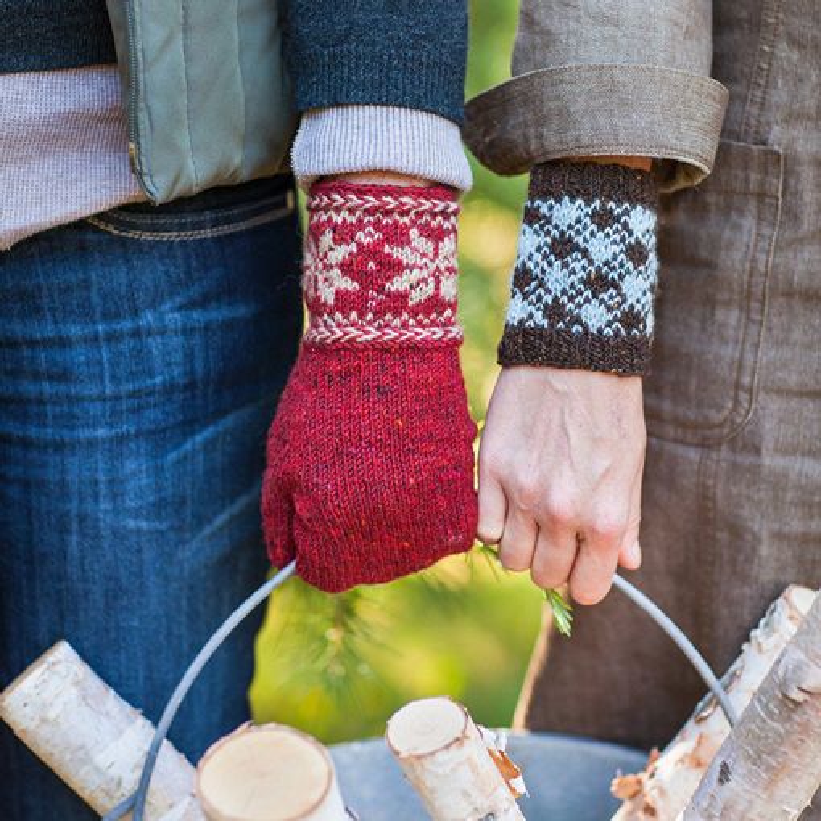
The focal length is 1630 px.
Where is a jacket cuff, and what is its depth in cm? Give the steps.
Pixel: (599, 119)
Opposite edges: (467, 119), (721, 119)
Size in the image = 721 - 467 = 254 px
Real size: about 12.8 cm
Depth = focal length * real size / size in the image = 1630 * 12.8 / 254 = 82.1 cm
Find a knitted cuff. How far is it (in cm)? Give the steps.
Pixel: (585, 271)
Opposite edges: (572, 366), (598, 165)
Size in the image = sqrt((598 - 572)^2 + (366 - 165)^2) = 203 px
Real size: about 10.1 cm
Depth = focal length * real size / size in the image = 1630 * 10.1 / 203 = 81.1 cm
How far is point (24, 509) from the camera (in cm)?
89.8
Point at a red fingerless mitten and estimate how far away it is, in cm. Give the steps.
Pixel: (372, 395)
Opposite edges: (359, 581), (388, 185)
Size in the image = sqrt((388 - 359)^2 + (581 - 185)^2) = 397 px
Real size: about 19.3 cm
Depth = focal length * real size / size in the image = 1630 * 19.3 / 397 = 79.2 cm
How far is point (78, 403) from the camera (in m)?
0.879
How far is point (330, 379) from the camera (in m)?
0.800
